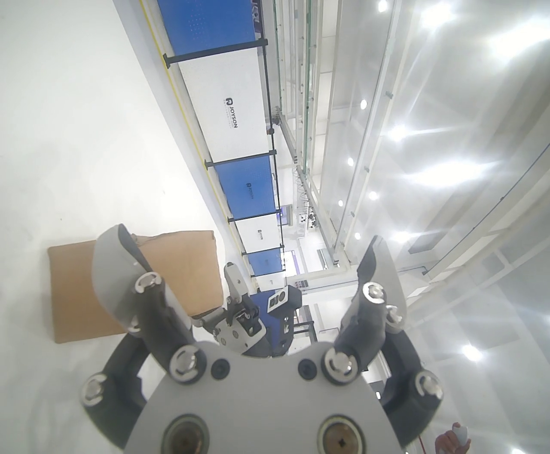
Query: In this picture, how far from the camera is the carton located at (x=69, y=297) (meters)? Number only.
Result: 0.15
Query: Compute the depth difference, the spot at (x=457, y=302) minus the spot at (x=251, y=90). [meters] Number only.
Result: 1.93
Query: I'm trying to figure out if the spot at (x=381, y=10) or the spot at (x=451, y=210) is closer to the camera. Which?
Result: spot at (x=381, y=10)
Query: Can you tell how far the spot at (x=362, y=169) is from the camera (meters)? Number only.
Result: 5.01
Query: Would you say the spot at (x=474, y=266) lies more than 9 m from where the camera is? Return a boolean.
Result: False
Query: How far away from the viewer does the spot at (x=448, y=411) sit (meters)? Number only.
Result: 4.32
